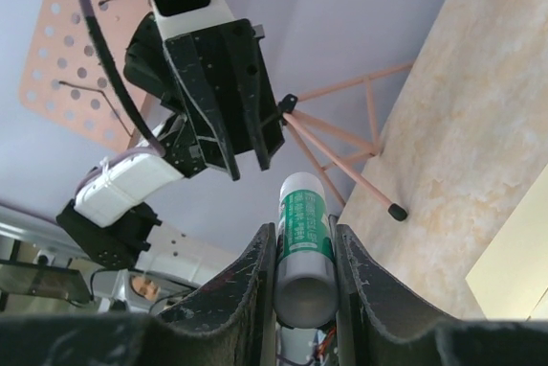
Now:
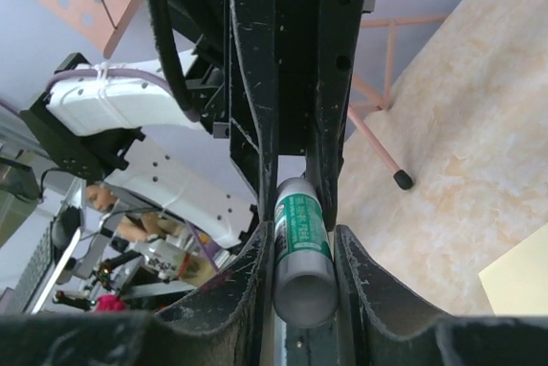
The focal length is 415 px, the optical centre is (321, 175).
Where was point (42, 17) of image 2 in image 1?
[74, 141]
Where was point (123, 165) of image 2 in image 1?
[146, 246]
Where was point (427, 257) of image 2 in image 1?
[426, 276]
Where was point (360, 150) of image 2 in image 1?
[363, 198]
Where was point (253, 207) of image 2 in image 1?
hidden
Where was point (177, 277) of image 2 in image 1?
hidden
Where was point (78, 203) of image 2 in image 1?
[123, 297]
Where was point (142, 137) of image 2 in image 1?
[160, 223]
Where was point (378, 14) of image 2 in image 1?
[350, 73]
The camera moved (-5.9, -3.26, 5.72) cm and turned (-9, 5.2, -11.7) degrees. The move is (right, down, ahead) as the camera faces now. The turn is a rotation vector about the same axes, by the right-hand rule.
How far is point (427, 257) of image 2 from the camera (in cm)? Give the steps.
In image 1: (426, 276)
Lens distortion: small
Without the rotation = (426, 276) rotated by (9, -5.2, 11.7) degrees = (370, 223)
Parallax in x = 370 - 427 = -57 px
Pixels from centre = 370 - 321 = 49 px
Depth = (focal length × move right - pixels from centre × move ahead) / parallax = (415 × (-5.9) - 49 × 5.72) / (-57) = (-2448.5 - 280.28) / (-57) = -2728.78 / (-57) = 47.9 cm
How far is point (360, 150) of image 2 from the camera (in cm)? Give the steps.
In image 1: (363, 198)
Lens distortion: small
Without the rotation = (363, 198) rotated by (9, -5.2, 11.7) degrees = (327, 137)
Parallax in x = 327 - 360 = -33 px
Pixels from centre = 327 - 321 = 6 px
Depth = (focal length × move right - pixels from centre × move ahead) / parallax = (415 × (-5.9) - 6 × 5.72) / (-33) = (-2448.5 - 34.32) / (-33) = -2482.82 / (-33) = 75.2 cm
